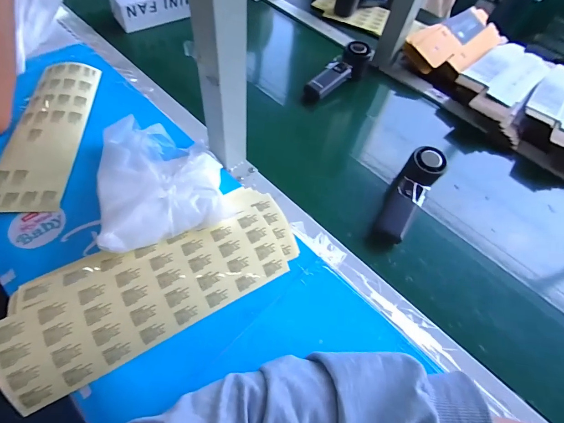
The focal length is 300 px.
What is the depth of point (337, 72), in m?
0.573
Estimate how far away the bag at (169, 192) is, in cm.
39.7
